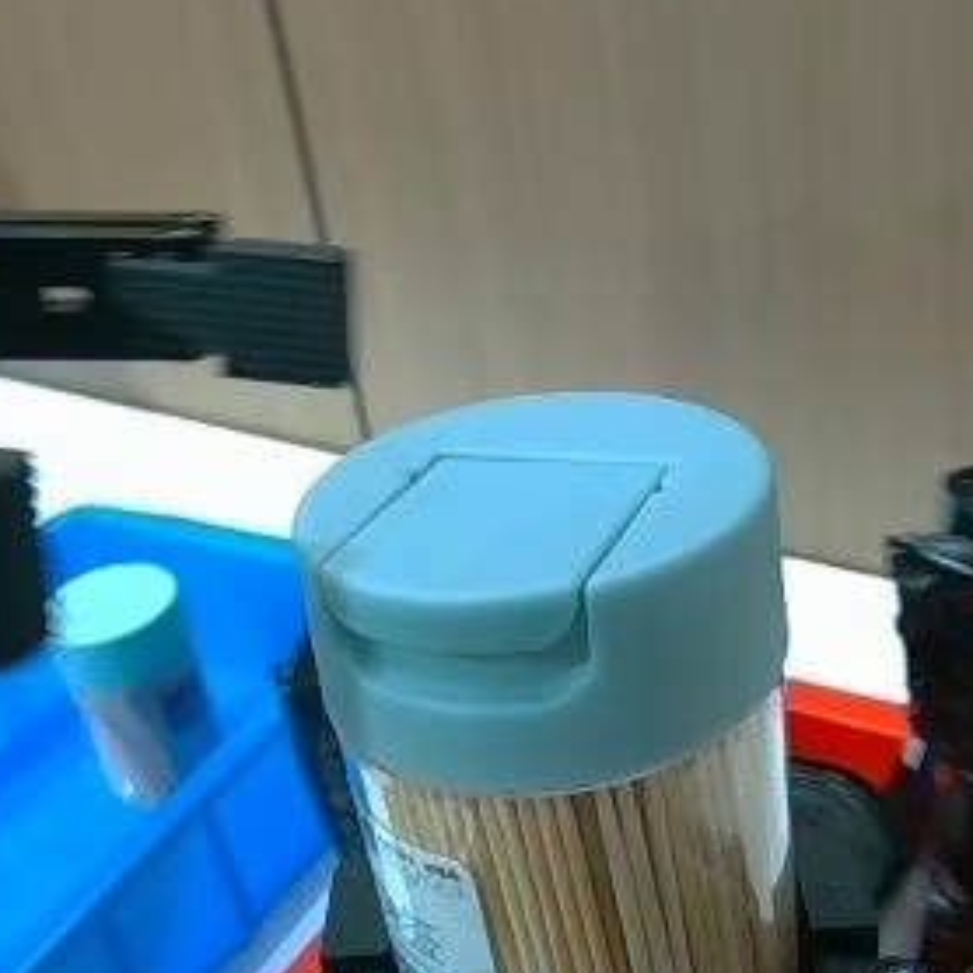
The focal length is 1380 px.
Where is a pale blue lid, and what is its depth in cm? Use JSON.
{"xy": [544, 575], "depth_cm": 11.1}
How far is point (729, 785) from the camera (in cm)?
12.3
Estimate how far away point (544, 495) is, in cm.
12.4
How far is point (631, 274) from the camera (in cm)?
59.6
